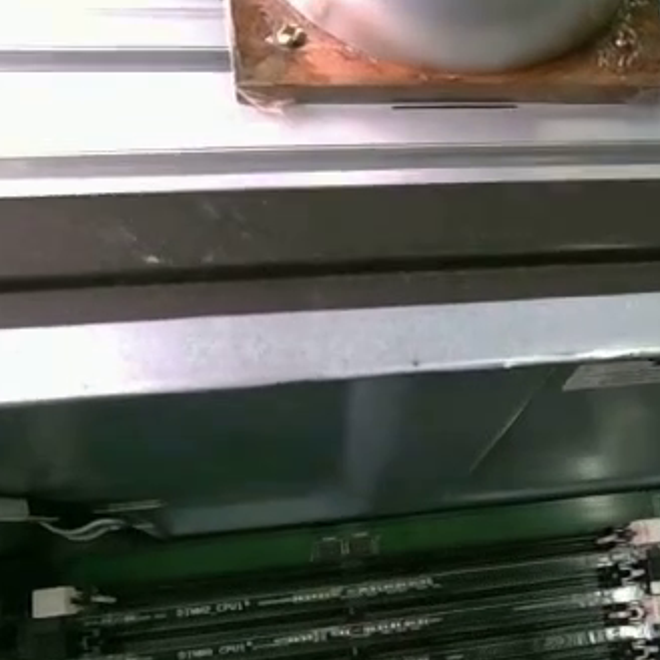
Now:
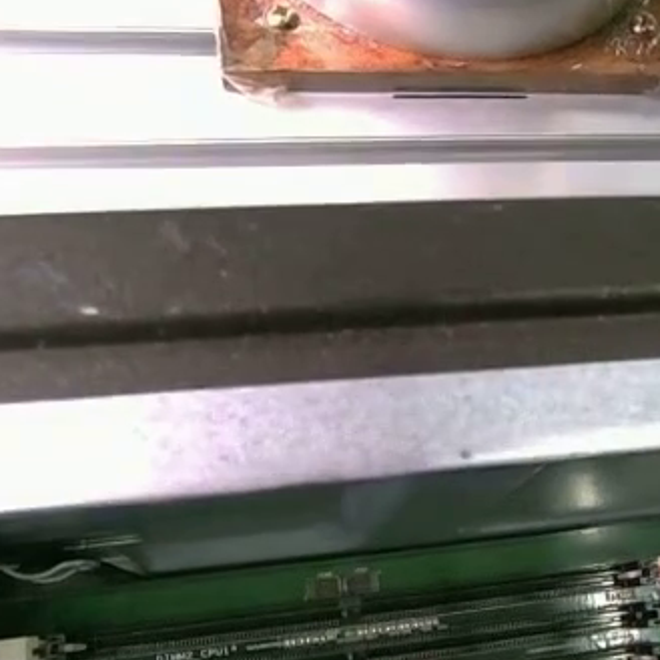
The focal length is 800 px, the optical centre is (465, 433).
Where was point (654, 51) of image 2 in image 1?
[635, 62]
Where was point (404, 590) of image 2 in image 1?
[400, 553]
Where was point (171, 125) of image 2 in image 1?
[189, 135]
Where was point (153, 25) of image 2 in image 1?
[172, 43]
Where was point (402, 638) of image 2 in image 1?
[398, 596]
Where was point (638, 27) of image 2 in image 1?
[620, 41]
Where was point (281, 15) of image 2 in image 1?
[290, 34]
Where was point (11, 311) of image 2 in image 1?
[98, 260]
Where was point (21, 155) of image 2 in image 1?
[53, 163]
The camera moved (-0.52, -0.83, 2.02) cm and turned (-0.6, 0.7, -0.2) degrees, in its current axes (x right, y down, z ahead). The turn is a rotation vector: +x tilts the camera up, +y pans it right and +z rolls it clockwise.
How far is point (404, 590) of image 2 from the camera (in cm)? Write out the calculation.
In image 1: (400, 553)
Lens distortion: small
With the camera's turn undone = (400, 553) rotated by (0.6, -0.7, 0.2) degrees = (390, 544)
Disparity in y = 544 - 590 = -46 px
Pixels from centre = 544 - 433 = 111 px
Depth = (focal length * move down - pixels from centre * move ahead) / disparity = (800 * (-0.83) - 111 * 2.02) / (-46) = (-664 - 224.22) / (-46) = -888.22 / (-46) = 19.3 cm
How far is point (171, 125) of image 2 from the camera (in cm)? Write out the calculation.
In image 1: (189, 135)
Lens distortion: small
With the camera's turn undone = (189, 135) rotated by (0.6, -0.7, 0.2) degrees = (178, 123)
Disparity in x = 178 - 171 = 7 px, too small to triangulate
Estimated depth ~ 23.5 cm
